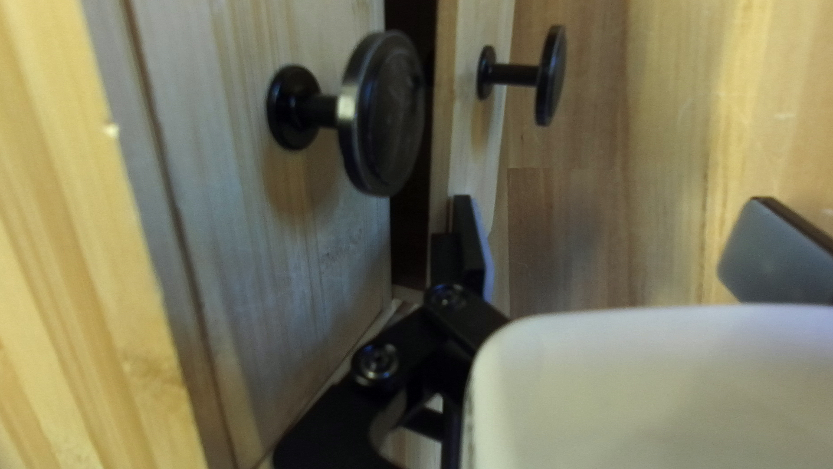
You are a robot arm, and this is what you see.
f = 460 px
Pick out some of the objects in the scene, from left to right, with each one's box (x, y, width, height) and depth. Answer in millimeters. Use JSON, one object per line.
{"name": "wooden cabinet", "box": [0, 0, 513, 469], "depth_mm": 78}
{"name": "wooden cabinet", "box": [503, 0, 330, 316], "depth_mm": 177}

